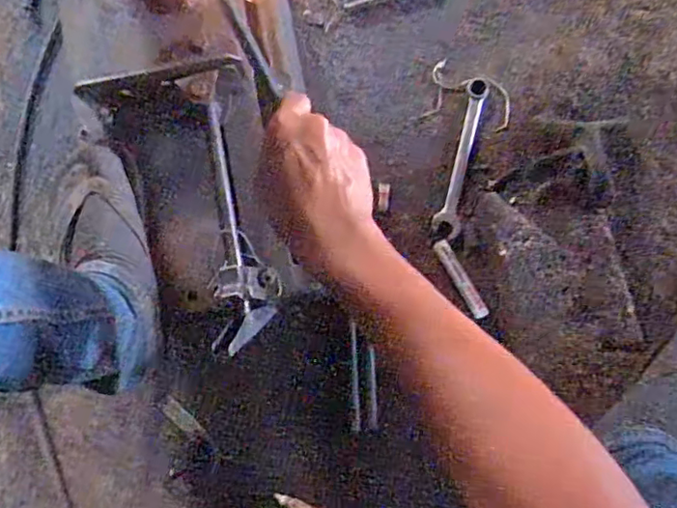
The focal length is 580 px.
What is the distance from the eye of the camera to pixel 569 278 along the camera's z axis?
2.052ft

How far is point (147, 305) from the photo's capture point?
0.553 m

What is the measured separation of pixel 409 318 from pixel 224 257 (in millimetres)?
282

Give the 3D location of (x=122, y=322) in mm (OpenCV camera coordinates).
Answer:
(-192, 60, 517)

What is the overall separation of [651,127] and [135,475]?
0.744 meters

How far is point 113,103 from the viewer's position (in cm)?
64.6

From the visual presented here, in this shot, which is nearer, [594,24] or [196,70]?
[196,70]

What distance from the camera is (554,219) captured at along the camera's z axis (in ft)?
2.083

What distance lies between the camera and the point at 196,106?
608 millimetres

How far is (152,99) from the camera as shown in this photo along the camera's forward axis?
619 mm

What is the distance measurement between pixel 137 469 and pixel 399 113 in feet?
1.720

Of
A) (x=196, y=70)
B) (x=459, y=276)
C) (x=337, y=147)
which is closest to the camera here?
(x=337, y=147)

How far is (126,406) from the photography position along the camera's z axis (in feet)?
2.262

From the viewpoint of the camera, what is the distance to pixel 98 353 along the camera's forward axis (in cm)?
49.5

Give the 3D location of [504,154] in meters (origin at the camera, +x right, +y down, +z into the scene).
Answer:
(0.199, -0.120, 0.699)

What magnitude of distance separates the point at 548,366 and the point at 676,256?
8.58 inches

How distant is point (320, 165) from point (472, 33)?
1.397 ft

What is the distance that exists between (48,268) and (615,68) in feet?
2.218

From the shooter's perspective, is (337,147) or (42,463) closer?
(337,147)

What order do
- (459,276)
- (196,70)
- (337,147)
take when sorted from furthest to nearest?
(459,276), (196,70), (337,147)

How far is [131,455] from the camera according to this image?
67.9 cm

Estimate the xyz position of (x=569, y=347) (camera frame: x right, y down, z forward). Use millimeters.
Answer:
(244, 99, 618)
